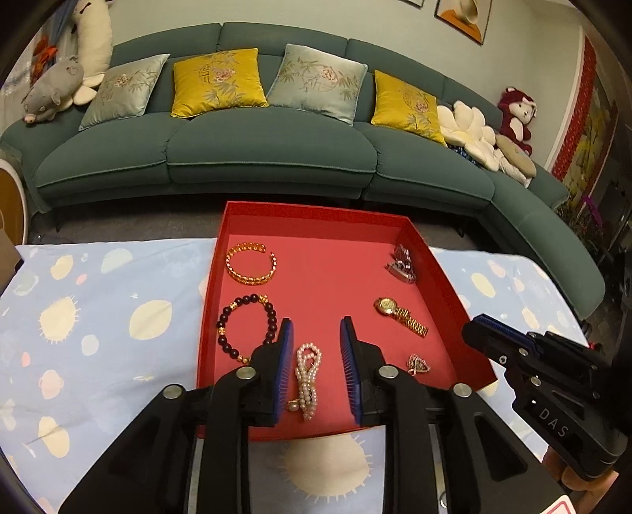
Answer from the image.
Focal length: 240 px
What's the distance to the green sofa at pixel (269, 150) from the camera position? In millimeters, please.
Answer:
675 mm or so.
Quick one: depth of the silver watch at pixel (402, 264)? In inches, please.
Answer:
It's 12.0 in away.
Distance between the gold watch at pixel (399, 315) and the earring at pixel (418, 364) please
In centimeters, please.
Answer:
Straight line: 5.7 cm.
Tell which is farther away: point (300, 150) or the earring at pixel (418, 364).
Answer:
The farther one is point (300, 150).
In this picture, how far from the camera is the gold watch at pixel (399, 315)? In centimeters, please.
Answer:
About 24.8 cm from the camera.
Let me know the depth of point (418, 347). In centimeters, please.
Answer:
23.1 cm, roughly.
